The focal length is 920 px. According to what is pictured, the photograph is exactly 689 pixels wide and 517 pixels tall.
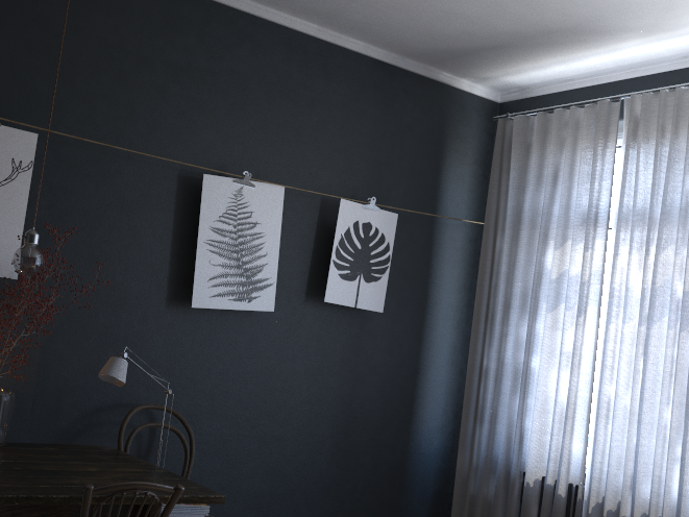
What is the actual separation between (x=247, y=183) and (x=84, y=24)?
3.49 feet

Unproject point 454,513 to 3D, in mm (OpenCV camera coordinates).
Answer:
(643, 1483, 5335)

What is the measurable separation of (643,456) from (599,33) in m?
2.08

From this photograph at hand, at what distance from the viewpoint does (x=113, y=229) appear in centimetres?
440

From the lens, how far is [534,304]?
5.09m

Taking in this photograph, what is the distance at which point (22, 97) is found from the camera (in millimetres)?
4170

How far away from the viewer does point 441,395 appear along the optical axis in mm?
5580

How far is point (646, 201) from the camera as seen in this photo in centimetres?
459

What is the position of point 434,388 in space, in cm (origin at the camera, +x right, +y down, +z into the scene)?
(54, 78, 554)

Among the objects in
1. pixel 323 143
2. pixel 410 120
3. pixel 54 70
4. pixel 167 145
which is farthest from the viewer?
pixel 410 120

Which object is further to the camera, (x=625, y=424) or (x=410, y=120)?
(x=410, y=120)

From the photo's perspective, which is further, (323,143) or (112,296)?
(323,143)

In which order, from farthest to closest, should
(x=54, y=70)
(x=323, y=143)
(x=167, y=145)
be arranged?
(x=323, y=143), (x=167, y=145), (x=54, y=70)

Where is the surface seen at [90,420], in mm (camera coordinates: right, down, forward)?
(-1182, 755, 4338)

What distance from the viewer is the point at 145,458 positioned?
4493 millimetres

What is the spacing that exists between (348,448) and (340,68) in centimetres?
213

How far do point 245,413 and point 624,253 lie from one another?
6.93ft

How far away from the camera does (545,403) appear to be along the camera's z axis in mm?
4942

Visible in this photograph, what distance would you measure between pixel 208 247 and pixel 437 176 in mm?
1627

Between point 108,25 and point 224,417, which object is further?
point 224,417

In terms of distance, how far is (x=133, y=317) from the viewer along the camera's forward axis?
4.46 meters

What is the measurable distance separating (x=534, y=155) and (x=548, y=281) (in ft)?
2.43

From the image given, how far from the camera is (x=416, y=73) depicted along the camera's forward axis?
5466 millimetres
